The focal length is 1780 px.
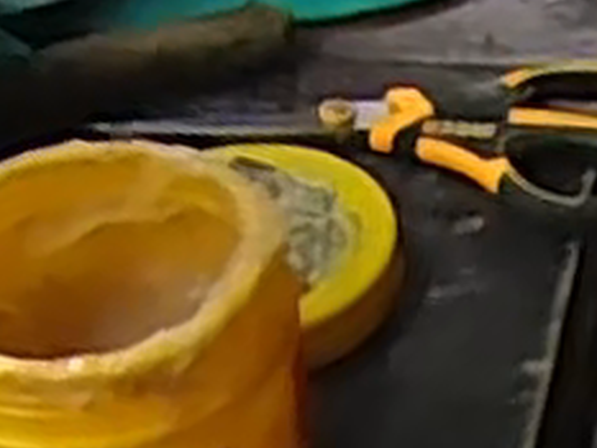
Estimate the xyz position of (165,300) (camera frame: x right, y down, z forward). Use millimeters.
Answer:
(-35, 20, 472)

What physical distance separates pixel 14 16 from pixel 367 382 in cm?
19.3

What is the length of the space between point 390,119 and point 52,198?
165 millimetres

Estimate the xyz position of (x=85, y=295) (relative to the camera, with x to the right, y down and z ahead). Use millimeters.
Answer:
(-55, 19, 468)

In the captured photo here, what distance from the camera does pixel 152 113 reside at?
23.64 inches

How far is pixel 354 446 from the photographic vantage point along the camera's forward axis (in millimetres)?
478

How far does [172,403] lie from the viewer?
39.5 centimetres

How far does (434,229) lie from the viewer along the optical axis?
0.56 metres

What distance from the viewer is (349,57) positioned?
2.085 feet

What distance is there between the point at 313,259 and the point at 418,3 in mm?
177

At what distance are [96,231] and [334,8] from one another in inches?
8.96

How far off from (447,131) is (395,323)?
0.285 feet

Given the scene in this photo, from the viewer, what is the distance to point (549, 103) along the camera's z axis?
0.59 metres

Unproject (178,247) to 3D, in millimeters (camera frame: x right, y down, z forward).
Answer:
(-31, 6, 467)

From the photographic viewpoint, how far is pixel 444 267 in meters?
0.54

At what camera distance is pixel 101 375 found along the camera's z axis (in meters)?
0.39

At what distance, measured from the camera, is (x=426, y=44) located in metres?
0.64
